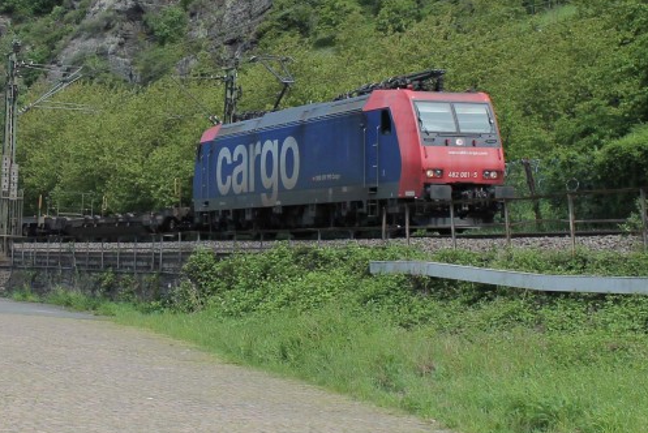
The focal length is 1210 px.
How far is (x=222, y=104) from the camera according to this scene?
6414 cm

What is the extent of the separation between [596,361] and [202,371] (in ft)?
20.1

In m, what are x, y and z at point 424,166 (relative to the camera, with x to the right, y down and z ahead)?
(2.42, -1.24, 30.00)

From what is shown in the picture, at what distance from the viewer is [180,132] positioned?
6632 cm

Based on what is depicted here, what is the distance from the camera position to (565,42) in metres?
49.2

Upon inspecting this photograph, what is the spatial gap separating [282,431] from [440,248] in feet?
44.7

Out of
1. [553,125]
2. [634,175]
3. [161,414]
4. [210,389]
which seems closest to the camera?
[161,414]

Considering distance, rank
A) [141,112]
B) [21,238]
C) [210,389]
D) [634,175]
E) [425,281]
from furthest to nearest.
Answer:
[141,112] > [21,238] > [634,175] > [425,281] > [210,389]

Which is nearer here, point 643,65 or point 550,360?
point 550,360

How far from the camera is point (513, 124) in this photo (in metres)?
46.8

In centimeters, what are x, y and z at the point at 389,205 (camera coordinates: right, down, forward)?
(161, -29, 3091)

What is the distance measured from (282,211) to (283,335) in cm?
1656

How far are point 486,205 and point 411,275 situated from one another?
8.58 meters

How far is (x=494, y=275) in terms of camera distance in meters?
20.7

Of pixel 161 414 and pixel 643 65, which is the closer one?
pixel 161 414

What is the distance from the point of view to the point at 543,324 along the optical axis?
1891cm

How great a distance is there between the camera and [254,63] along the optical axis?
70.6m

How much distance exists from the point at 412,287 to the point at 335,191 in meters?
9.94

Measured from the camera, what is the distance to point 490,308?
2041cm

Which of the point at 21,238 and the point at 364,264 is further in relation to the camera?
the point at 21,238

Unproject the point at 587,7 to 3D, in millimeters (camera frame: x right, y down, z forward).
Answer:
(11614, -9324, 54943)

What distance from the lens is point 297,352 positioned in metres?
20.3

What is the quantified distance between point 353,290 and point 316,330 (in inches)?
149
